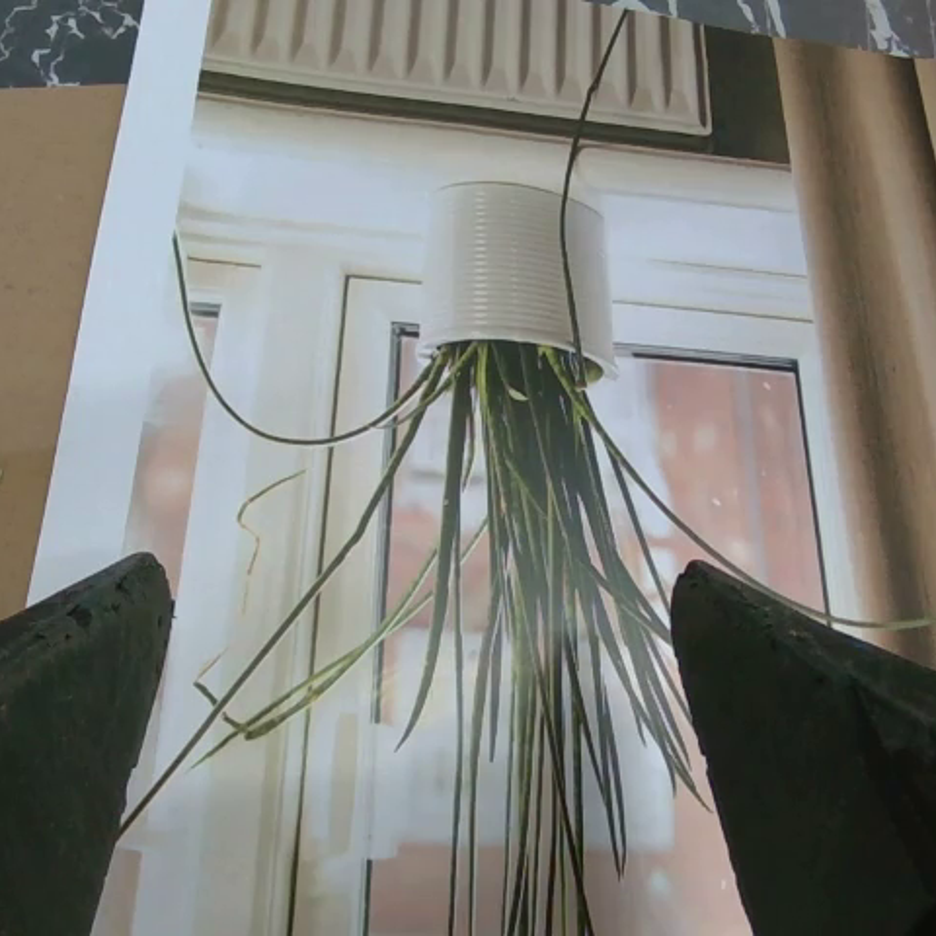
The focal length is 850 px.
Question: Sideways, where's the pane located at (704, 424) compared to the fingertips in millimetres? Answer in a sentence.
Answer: For the fingers to line up with the pane located at (704, 424), the hand should shift 66mm right.

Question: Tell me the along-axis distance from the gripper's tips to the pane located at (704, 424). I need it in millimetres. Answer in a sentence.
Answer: The forward offset of the pane located at (704, 424) from the gripper's fingertips along the tool axis is 54mm.

